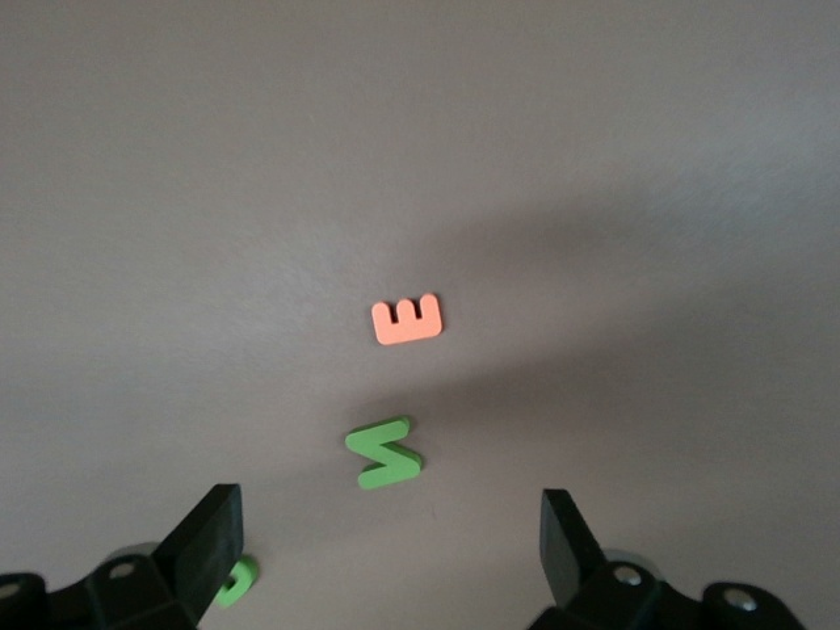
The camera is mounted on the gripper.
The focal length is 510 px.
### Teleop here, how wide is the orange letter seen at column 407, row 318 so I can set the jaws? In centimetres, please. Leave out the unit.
2.1

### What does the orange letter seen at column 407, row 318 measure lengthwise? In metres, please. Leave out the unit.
0.033

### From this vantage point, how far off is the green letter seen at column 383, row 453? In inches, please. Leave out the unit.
9.8

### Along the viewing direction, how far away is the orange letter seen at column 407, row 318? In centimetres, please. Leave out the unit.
24.3

